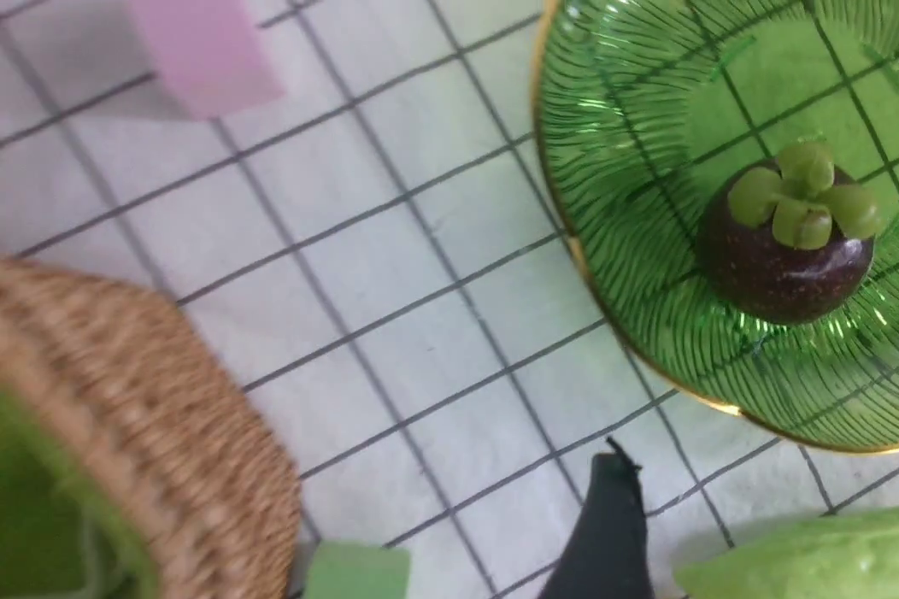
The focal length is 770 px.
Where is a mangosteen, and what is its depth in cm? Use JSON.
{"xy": [790, 223], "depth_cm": 27.2}
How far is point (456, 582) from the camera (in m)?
0.321
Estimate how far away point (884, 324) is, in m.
0.336
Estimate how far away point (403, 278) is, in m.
0.318
